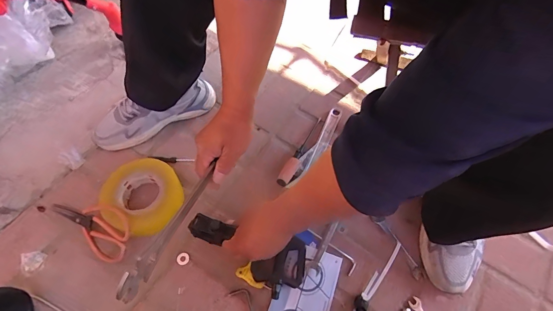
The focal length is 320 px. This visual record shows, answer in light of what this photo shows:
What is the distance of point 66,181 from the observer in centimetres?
65.4

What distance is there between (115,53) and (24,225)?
0.448 m

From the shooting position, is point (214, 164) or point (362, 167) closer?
point (362, 167)

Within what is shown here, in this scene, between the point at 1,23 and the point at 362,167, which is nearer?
the point at 362,167

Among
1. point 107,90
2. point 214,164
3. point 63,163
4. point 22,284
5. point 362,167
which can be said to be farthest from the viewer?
point 107,90

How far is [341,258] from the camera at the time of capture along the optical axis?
0.602 metres

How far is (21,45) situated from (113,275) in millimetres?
548

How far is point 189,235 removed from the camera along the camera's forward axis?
0.606 m

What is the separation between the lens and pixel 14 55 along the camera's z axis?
691 mm

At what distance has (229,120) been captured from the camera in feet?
1.565

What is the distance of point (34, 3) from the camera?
739 mm

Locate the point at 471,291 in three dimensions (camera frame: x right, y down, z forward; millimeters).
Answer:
(362, 252, 589)

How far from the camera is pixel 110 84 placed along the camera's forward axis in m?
0.772

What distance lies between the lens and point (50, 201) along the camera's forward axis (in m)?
0.632

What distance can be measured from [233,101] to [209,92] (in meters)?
0.282

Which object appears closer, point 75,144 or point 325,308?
point 325,308

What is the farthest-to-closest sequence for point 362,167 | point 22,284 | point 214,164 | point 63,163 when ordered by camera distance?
point 63,163 → point 22,284 → point 214,164 → point 362,167

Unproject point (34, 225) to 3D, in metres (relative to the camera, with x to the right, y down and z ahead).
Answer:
(-0.464, 0.135, 0.609)

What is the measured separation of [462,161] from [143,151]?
620 millimetres

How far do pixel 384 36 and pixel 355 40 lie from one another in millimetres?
362

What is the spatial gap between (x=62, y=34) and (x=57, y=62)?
0.273 ft

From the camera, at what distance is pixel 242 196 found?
65.8 cm

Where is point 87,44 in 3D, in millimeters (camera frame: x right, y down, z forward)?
(-489, -286, 821)
